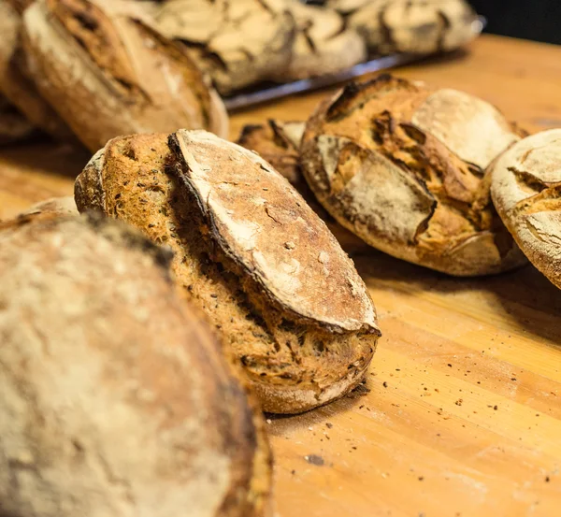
The distance from the camera to the crusty bread loaf at (244, 260) is 644 mm.
The picture puts the surface at (306, 383) at a depth of 660 mm.
The camera depth at the surface at (186, 350) is 536 mm.
The range from the camera to the surface at (289, 297) is 644 mm.
The depth of the surface at (435, 233) is 815 mm.
